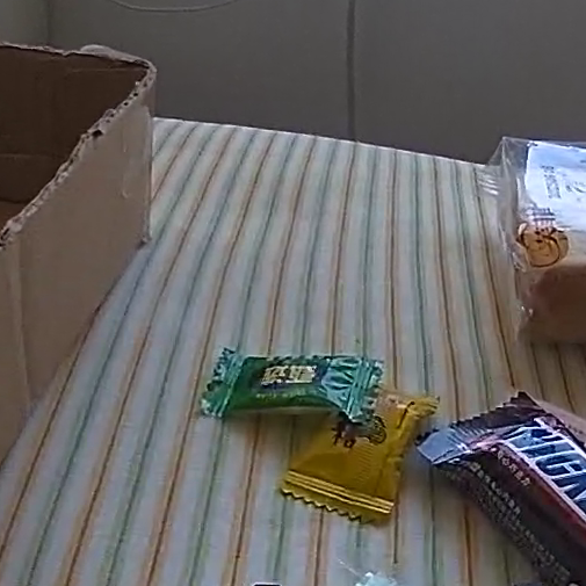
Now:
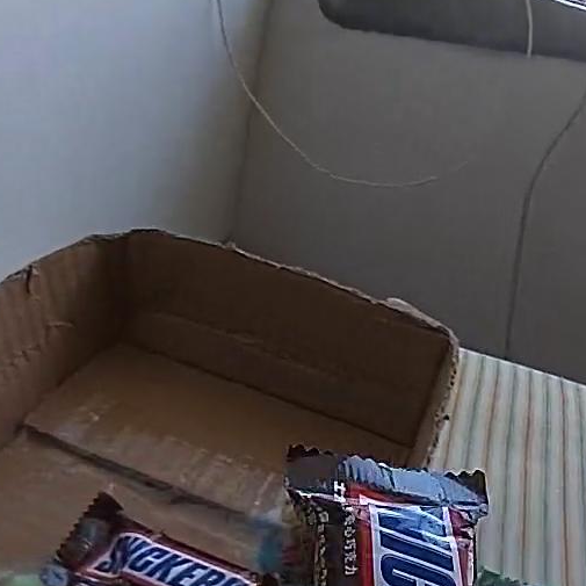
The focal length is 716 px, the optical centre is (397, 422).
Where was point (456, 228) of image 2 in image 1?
[279, 44]
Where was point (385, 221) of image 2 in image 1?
[202, 49]
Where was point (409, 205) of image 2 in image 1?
[224, 28]
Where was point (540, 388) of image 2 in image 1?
[321, 150]
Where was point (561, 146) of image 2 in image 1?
out of view
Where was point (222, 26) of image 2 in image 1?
out of view
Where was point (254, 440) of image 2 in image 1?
out of view
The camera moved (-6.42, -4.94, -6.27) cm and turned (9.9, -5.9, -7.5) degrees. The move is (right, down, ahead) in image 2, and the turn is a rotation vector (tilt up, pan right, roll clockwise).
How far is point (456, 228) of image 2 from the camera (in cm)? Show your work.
Match in image 1: (279, 44)
Lens distortion: too large to triangulate
Depth by eye ~ 69.3 cm
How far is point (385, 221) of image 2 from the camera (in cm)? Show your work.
Match in image 1: (202, 49)
Lens distortion: too large to triangulate
Depth by eye ~ 69.9 cm
